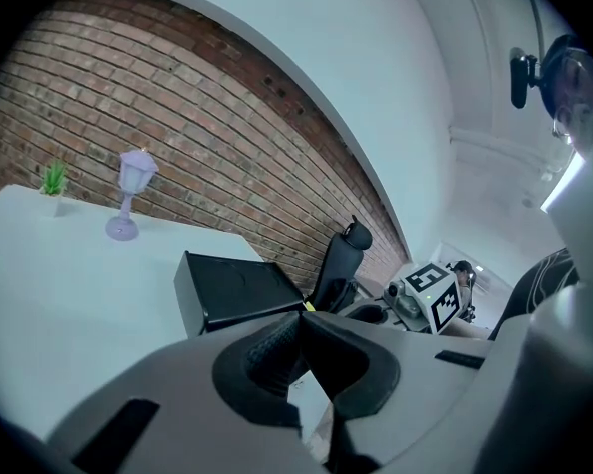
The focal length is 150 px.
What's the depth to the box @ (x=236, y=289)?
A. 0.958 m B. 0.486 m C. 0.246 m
C

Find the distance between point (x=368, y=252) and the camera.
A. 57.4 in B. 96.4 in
A

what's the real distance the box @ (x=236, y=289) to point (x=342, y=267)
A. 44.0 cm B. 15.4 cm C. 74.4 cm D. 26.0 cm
C

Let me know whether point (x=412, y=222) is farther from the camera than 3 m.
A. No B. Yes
A

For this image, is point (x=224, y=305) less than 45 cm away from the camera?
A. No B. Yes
B

